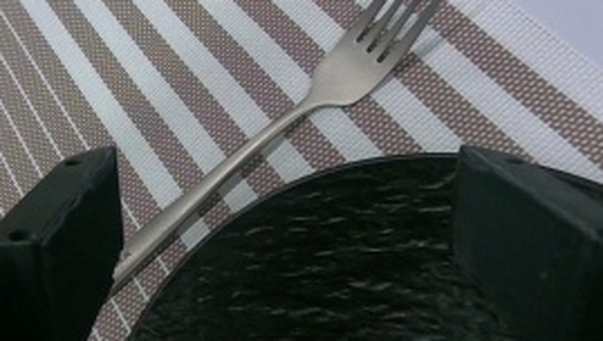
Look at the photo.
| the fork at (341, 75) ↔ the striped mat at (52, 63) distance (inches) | 5.6 |
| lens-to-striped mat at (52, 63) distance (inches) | 8.8 |
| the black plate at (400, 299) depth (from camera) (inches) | 6.3 |
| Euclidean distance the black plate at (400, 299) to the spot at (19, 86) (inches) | 7.8 |
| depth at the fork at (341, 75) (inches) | 7.5 |
